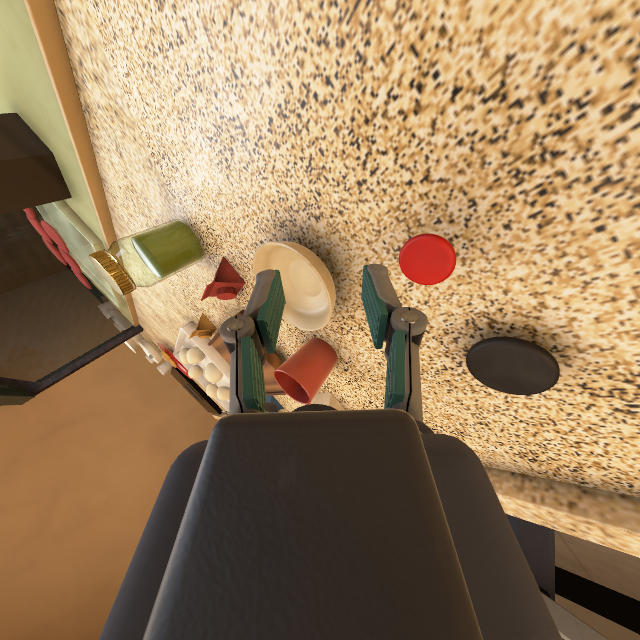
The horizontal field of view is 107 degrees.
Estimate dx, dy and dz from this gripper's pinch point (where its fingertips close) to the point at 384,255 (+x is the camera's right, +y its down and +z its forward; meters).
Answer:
(0.055, -0.043, 0.072)

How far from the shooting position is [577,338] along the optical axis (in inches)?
6.32

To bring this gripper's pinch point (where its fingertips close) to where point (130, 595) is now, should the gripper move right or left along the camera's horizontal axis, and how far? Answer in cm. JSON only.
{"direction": "left", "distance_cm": 3.2}

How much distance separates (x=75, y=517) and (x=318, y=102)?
3031 mm

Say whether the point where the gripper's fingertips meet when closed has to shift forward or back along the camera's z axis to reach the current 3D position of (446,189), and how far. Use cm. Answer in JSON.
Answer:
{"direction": "forward", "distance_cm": 1.8}

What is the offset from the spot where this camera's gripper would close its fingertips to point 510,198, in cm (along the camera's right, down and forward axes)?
(11.0, -5.8, 0.3)

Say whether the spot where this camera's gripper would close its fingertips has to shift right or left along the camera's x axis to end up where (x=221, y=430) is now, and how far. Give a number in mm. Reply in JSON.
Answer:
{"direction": "left", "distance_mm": 16}

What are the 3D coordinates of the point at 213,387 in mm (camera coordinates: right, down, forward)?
(-454, 288, 1013)

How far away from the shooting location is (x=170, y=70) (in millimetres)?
224

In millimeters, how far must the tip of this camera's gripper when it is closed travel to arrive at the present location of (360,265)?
108

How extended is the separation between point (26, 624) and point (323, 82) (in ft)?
10.827

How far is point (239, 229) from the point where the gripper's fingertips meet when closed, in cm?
22.4

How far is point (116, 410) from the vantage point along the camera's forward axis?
83.71 inches

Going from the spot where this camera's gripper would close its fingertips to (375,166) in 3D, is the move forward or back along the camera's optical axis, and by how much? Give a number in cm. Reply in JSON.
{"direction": "forward", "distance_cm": 3.5}

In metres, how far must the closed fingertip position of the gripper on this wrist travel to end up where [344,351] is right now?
0.204

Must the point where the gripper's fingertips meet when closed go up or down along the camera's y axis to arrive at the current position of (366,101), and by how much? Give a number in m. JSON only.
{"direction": "up", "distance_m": 0.126}

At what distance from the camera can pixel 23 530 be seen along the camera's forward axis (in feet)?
5.558

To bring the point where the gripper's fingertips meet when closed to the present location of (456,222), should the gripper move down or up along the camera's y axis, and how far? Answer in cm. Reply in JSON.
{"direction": "up", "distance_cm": 5.3}

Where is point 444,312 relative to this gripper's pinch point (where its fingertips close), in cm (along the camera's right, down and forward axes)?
(10.7, 0.6, 7.1)

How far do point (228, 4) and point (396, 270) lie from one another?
0.731 feet
